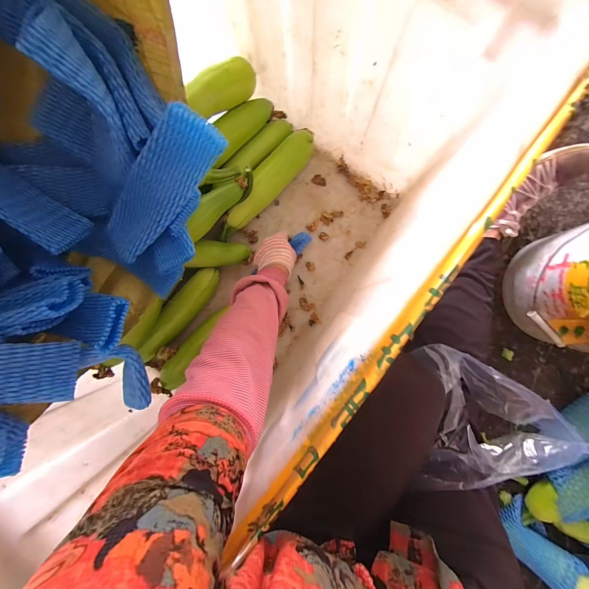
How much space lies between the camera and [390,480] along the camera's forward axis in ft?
1.086

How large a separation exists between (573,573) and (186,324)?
2.758 ft

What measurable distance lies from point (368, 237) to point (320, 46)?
0.323m

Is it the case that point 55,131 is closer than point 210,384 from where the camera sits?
No

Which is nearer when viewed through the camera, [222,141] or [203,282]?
[222,141]

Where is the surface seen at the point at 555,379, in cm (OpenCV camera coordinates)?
(53.3, 17.4, 52.7)

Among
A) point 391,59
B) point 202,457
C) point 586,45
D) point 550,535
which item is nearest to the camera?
point 202,457

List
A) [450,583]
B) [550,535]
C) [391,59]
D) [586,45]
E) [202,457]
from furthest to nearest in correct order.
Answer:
[550,535] > [391,59] > [450,583] > [586,45] > [202,457]

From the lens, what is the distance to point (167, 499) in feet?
0.446

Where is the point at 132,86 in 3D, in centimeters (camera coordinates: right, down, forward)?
(-14.9, -19.1, 23.8)

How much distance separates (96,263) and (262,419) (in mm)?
303

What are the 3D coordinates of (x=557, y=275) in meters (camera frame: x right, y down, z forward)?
(0.415, -0.029, 0.408)

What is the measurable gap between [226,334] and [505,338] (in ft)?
1.885

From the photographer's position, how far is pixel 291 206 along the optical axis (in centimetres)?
57.2

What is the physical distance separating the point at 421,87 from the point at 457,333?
365mm

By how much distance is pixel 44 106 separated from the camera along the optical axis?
9.96 inches

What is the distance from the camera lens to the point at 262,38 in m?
0.402

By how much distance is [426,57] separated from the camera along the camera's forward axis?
0.957 feet

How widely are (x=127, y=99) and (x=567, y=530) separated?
951 mm

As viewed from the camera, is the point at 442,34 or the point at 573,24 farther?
the point at 442,34

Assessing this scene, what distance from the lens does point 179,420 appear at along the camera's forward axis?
0.621 ft

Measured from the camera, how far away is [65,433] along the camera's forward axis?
0.344m

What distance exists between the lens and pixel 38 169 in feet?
0.959
